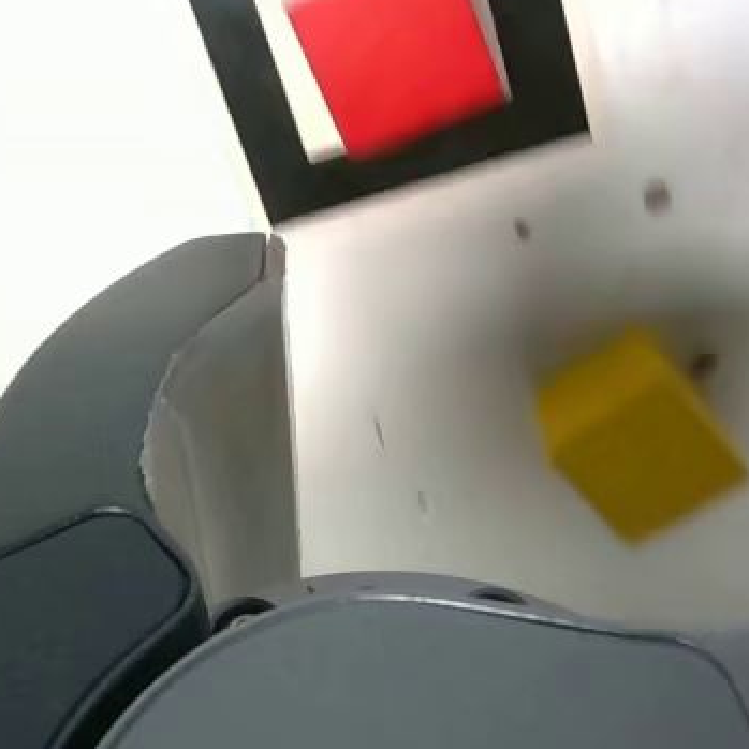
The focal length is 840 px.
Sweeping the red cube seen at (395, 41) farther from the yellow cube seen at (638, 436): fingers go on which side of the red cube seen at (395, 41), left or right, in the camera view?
right

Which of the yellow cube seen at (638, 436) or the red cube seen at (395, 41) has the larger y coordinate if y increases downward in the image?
the yellow cube

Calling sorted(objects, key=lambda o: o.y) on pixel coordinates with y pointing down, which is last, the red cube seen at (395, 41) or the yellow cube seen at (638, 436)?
the yellow cube

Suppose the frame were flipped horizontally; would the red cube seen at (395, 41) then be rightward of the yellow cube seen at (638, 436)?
yes

